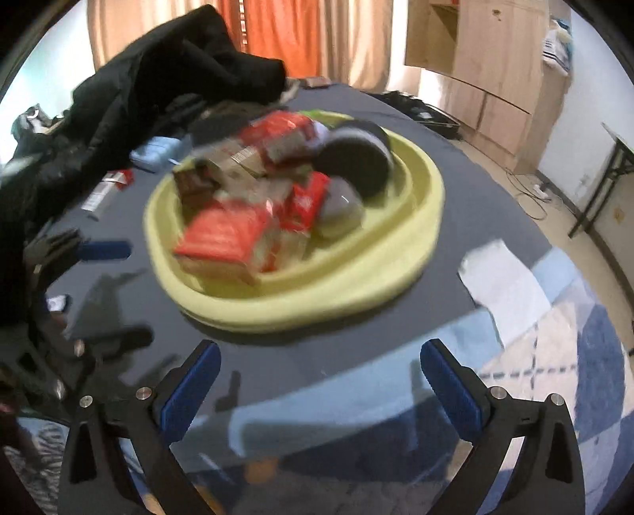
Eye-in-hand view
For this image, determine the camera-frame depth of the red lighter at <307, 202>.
Roughly 7.5 inches.

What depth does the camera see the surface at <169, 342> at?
Roughly 7.1 inches.

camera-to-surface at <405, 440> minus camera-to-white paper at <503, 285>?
Roughly -2.0 inches.

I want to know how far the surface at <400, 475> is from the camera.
Roughly 4.4 inches.

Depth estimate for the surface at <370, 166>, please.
Roughly 8.2 inches.

